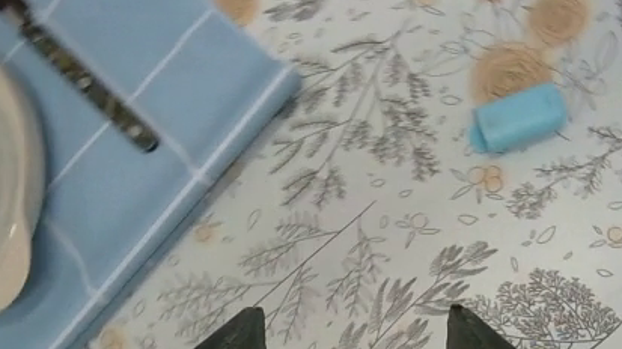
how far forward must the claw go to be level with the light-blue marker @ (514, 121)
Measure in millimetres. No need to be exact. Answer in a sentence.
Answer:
Counting only the direction the gripper points, the light-blue marker @ (514, 121) is ahead of the jaw tips by 144 mm.
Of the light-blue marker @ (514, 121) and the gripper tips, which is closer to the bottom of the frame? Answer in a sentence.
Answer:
The gripper tips are nearer the bottom of the frame than the light-blue marker @ (514, 121).
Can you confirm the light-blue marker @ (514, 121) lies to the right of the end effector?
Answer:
yes
